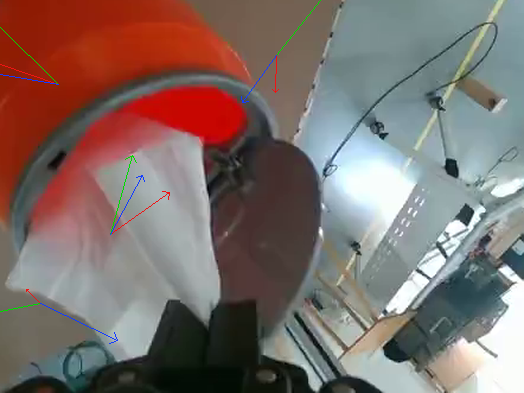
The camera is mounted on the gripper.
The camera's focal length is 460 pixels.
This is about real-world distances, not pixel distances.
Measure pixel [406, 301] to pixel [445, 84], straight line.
~4.4ft
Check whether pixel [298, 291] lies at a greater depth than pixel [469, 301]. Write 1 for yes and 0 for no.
0
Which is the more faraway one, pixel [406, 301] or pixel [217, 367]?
Pixel [406, 301]
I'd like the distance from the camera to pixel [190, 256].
~0.5ft
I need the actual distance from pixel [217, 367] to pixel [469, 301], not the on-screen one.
~8.6ft
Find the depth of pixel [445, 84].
~8.2ft
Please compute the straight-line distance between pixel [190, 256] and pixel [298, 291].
~0.3ft
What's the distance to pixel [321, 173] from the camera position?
~7.9ft
